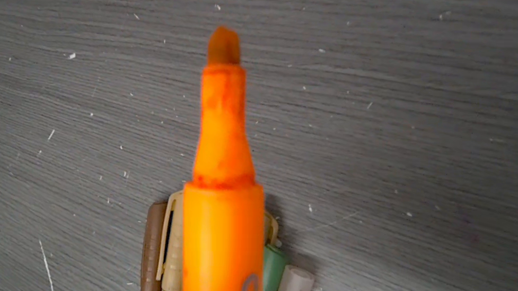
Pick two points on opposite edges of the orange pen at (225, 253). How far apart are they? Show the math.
True size ≈ 1.4 cm
Edge pixels: (184, 253), (261, 254)
Size in the image = √((261 - 184)² + (254 - 253)²) = 77 px
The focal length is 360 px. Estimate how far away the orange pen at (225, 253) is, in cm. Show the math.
Distance from the camera = focal length × true size / size in the image = 360 × 1.4 / 77 = 6.5 cm
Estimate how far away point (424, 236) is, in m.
0.161
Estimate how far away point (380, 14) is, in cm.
17.4
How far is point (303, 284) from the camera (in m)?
0.172
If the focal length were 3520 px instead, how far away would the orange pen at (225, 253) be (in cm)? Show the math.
Distance from the camera = focal length × true size / size in the image = 3520 × 1.4 / 77 = 64.0 cm
